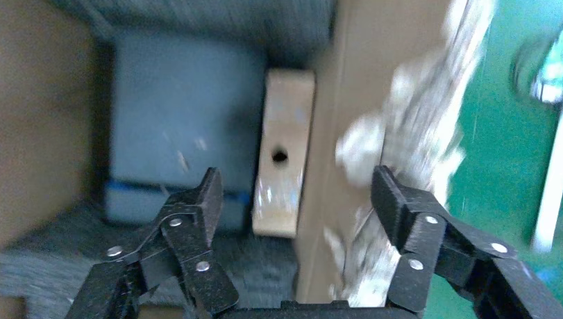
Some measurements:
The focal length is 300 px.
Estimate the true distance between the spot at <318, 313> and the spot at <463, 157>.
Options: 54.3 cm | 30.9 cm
30.9 cm

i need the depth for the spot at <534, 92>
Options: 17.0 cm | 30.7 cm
30.7 cm

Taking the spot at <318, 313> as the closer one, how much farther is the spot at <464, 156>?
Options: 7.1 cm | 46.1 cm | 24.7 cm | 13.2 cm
24.7 cm

